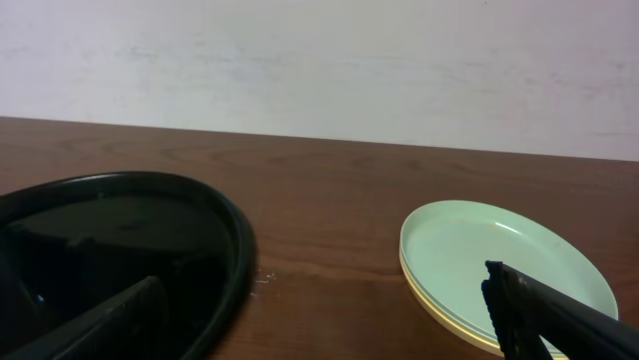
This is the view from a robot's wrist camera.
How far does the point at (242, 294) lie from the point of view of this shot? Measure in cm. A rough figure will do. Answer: Around 30 cm.
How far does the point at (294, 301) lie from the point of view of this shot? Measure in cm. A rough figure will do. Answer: Around 30 cm.
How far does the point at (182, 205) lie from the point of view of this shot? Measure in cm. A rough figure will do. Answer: Around 42 cm.
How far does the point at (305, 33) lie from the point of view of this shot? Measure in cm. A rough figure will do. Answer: Around 54 cm.
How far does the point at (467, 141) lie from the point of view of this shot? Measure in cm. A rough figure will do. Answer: Around 60 cm.
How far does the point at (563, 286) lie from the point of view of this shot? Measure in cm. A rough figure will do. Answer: Around 31 cm.
